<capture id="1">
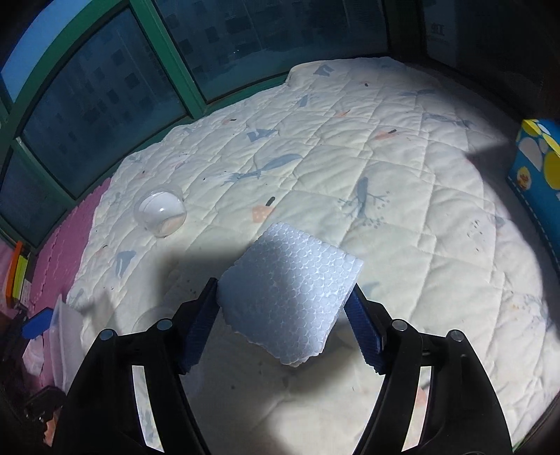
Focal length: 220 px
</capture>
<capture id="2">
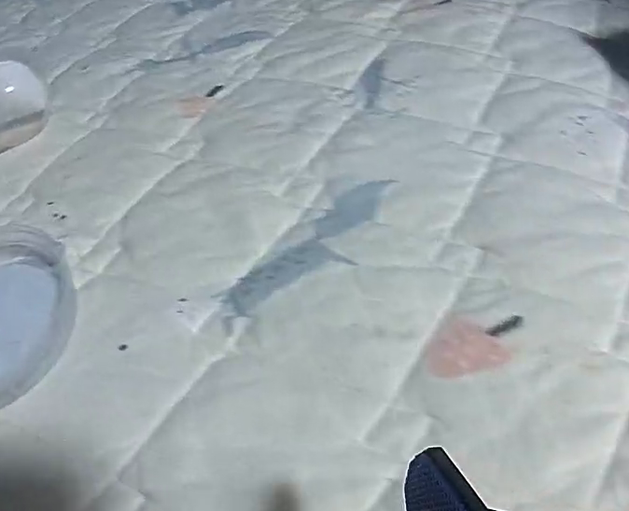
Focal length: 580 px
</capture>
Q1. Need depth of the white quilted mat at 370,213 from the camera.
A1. 247 mm

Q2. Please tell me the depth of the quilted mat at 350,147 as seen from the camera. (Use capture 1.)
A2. 238 mm

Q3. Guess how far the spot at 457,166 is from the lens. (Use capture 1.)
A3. 176 mm

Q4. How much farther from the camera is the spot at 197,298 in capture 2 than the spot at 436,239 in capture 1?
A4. 79 mm

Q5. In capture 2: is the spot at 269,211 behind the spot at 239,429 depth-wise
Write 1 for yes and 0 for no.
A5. 1

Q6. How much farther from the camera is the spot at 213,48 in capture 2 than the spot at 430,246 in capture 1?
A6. 225 mm

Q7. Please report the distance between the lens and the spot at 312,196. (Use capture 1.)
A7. 212 mm

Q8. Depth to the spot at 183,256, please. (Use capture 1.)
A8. 218 mm

